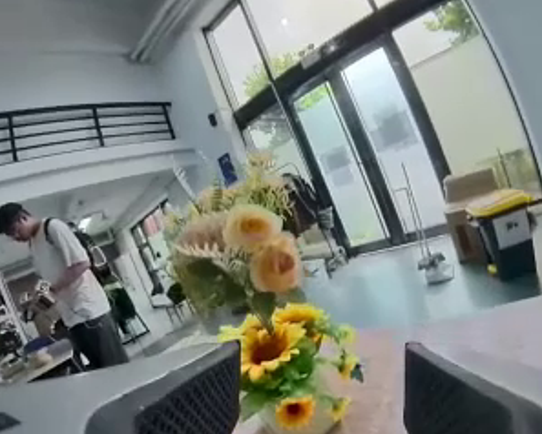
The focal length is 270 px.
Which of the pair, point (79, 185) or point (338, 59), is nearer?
point (338, 59)

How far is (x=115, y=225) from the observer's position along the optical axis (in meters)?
7.363

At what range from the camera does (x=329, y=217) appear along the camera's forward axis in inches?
127.35

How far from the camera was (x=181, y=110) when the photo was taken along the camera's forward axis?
4.592m

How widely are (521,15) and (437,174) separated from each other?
69.95 inches

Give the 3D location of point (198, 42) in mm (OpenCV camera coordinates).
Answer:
(-1249, -2768, 4030)

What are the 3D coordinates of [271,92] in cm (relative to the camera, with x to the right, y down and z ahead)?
(-3.5, -171.4, 362.3)

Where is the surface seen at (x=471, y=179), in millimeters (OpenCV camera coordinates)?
(1781, -339, 2056)

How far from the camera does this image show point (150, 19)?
4.345 metres

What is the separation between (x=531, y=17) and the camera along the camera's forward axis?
1415mm

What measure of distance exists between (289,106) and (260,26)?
1320 millimetres

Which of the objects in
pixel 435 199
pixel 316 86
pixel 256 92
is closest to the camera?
pixel 435 199

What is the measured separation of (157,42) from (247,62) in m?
1.791

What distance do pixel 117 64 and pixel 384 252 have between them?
5.154 meters

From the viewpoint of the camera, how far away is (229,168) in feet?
13.730

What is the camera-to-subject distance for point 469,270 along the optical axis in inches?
69.04

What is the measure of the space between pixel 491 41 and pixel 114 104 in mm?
4966

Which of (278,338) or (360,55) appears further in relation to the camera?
(360,55)

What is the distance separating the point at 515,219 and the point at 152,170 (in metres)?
4.397

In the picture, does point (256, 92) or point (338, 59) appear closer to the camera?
point (338, 59)

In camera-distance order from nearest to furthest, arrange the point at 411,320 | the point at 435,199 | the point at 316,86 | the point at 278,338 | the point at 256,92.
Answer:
the point at 278,338 → the point at 411,320 → the point at 435,199 → the point at 316,86 → the point at 256,92

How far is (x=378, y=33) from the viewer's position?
99.26 inches

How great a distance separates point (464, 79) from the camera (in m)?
2.152
